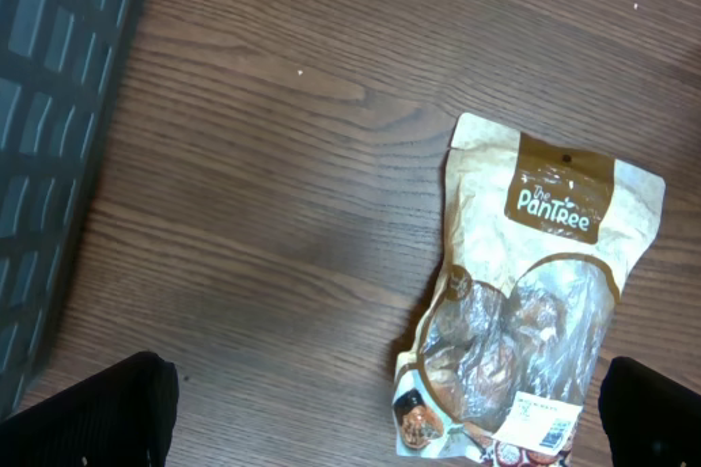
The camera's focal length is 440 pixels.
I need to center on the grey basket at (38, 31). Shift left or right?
Left

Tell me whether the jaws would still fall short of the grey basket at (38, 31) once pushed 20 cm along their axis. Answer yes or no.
No

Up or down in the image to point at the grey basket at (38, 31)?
Up

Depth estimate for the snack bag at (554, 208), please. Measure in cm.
About 28.8 cm

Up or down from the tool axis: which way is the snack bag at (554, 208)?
Down

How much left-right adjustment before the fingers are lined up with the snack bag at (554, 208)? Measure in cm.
11.6 cm right

